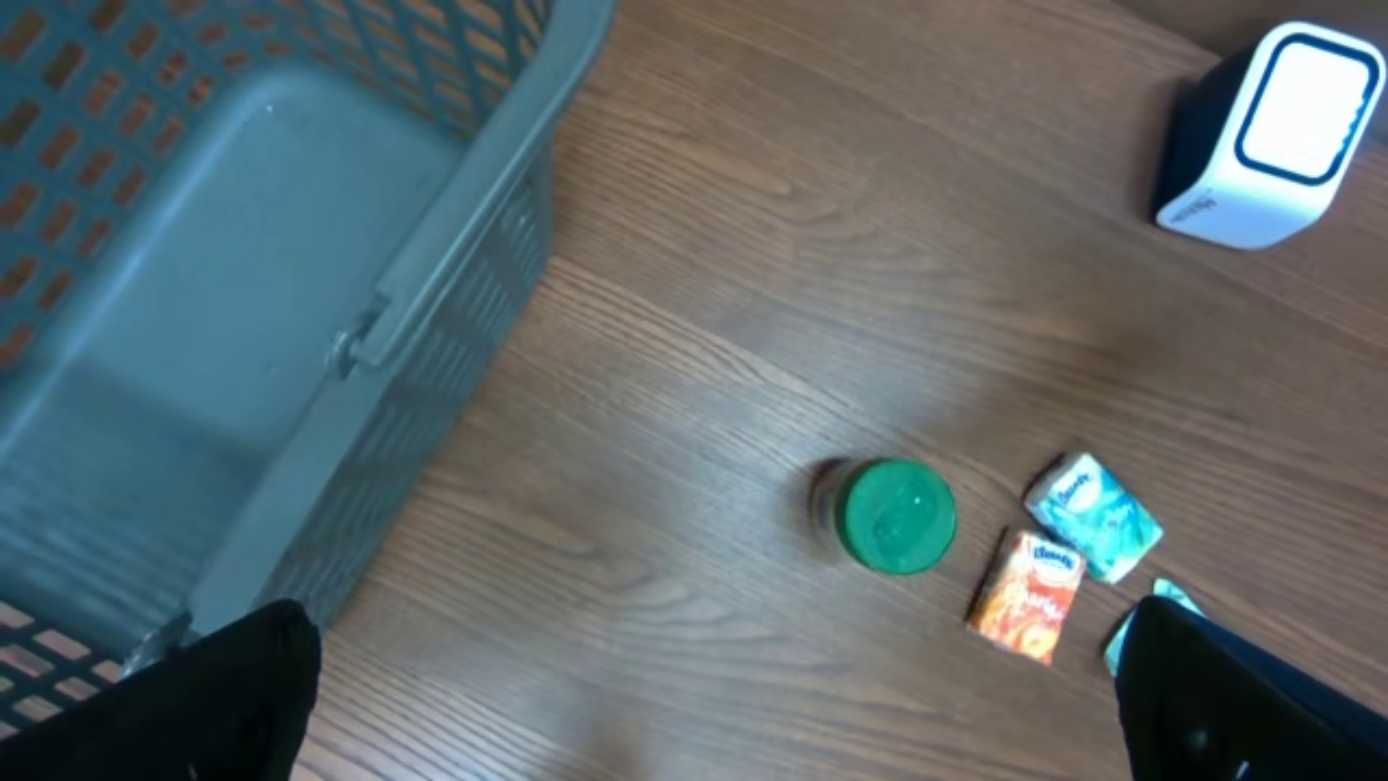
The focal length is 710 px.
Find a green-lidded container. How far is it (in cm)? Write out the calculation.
Position in the image: (883, 517)
Edge pixels: (883, 461), (883, 571)
Apparent size = 571 - 461 = 110 px
True size ≈ 6.2 cm
Depth = focal length × true size / apparent size = 710 × 6.2 / 110 = 40.0 cm
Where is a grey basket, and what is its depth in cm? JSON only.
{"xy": [276, 174], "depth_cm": 47.1}
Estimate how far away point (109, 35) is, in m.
0.379
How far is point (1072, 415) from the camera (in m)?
0.499
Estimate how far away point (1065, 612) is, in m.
0.454
